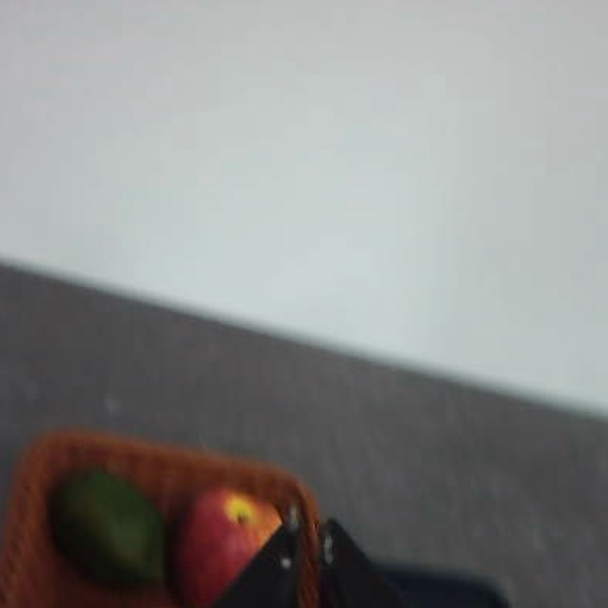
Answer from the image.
Give me the range from the camera to the red-yellow apple @ [225, 529]. Measure in centimeters. Format: JSON

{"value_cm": 42.1}

Is the green fruit more than 15 cm wide, edge to edge? Format: JSON

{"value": false}

How far does the green fruit lie from the point of view of this shot (centimeters)? Format: JSON

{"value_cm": 41.5}

